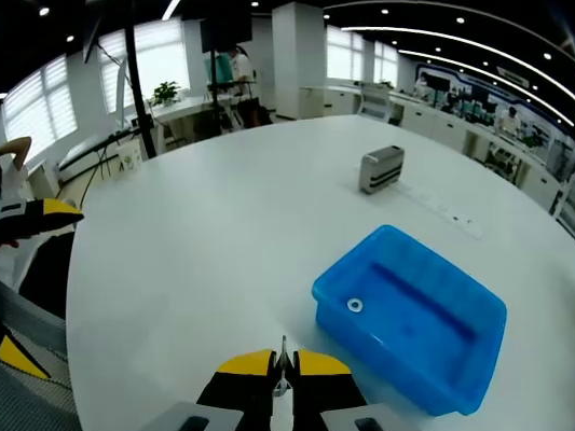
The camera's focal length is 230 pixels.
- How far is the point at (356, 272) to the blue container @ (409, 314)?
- About 7.2 centimeters.
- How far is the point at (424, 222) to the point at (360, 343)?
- About 24.9 centimeters.
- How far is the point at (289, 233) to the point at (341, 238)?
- About 6.7 centimeters.
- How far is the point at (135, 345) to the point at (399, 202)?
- About 42.2 centimeters.
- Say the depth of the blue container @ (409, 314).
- About 18.8 centimeters.
